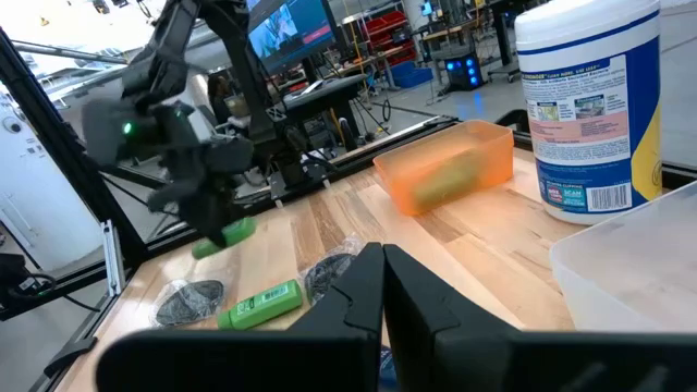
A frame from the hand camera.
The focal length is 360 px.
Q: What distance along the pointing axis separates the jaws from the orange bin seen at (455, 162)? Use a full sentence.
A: The forward distance from the fingertips along the approach axis to the orange bin seen at (455, 162) is 0.366 m.
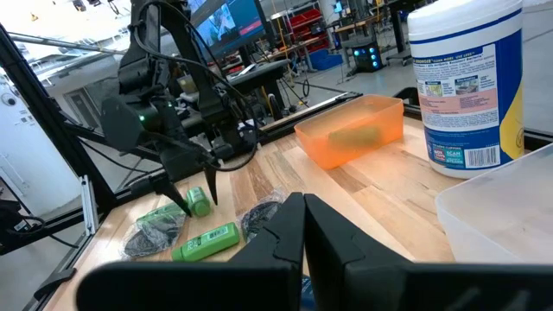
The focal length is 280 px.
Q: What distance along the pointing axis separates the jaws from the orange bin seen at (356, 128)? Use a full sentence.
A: The forward distance from the fingertips along the approach axis to the orange bin seen at (356, 128) is 0.363 m.
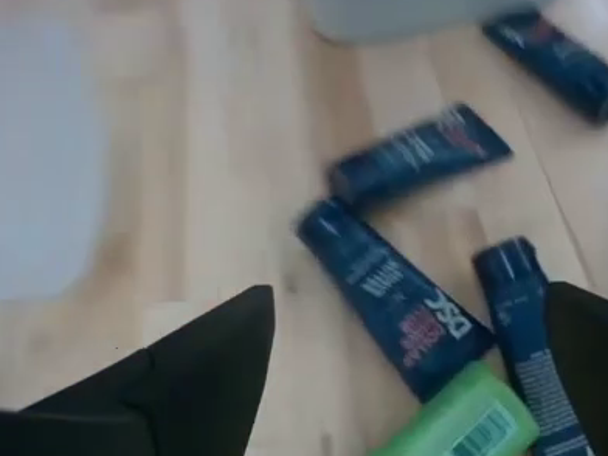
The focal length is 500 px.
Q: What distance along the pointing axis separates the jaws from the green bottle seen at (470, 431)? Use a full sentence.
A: The forward distance from the fingertips along the approach axis to the green bottle seen at (470, 431) is 0.055 m.
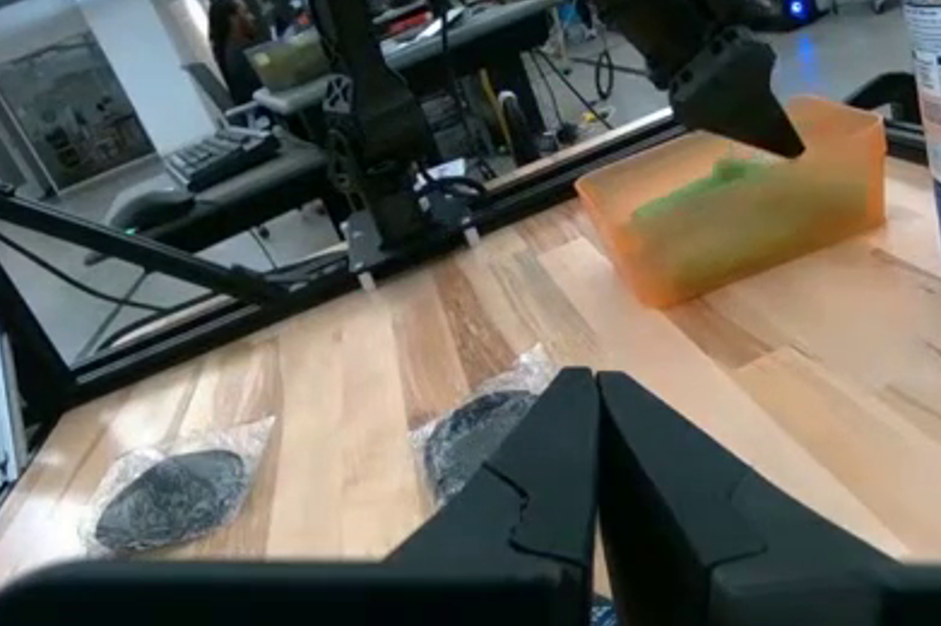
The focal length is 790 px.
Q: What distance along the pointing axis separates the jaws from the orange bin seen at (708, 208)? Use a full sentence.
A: The forward distance from the fingertips along the approach axis to the orange bin seen at (708, 208) is 0.362 m.
